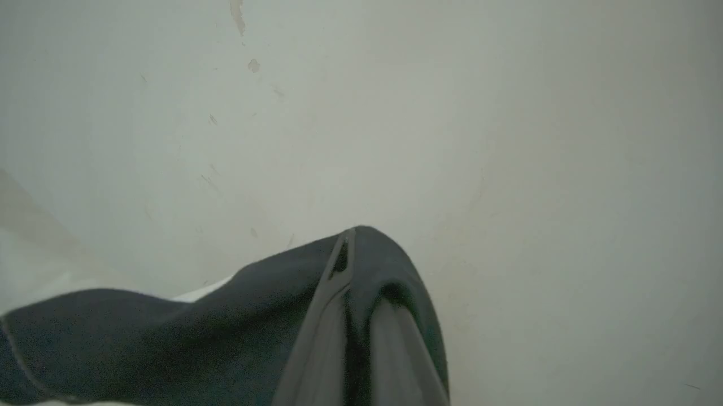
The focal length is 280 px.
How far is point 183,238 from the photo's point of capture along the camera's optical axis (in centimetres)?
48.9

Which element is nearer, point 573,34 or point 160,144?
point 573,34

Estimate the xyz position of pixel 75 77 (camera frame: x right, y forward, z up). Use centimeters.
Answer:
(-46.4, 43.7, 20.6)

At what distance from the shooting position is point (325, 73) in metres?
0.370

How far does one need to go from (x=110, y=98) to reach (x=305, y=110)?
32.8 centimetres

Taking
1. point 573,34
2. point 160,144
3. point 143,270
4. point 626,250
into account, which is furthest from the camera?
point 143,270

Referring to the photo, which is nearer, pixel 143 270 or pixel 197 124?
pixel 197 124

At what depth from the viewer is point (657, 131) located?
319 mm

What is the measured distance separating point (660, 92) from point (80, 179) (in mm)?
885

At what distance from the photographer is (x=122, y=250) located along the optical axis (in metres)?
0.528

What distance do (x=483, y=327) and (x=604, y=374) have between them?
0.212 m

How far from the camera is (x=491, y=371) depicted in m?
0.463

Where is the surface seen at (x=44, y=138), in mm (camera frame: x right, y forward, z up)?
(-573, 482, 116)

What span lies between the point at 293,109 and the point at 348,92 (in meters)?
0.081

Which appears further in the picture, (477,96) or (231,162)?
(231,162)

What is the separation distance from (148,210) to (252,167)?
0.747ft

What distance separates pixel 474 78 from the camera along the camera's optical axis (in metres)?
0.341

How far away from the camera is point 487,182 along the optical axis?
0.368 m

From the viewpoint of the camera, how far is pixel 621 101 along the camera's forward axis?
318 millimetres

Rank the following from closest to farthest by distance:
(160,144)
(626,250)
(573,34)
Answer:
1. (573,34)
2. (626,250)
3. (160,144)

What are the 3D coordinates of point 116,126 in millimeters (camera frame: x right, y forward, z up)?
(-395, 443, 125)

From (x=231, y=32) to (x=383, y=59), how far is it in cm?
21.5

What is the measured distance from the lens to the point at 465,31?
32.9 cm
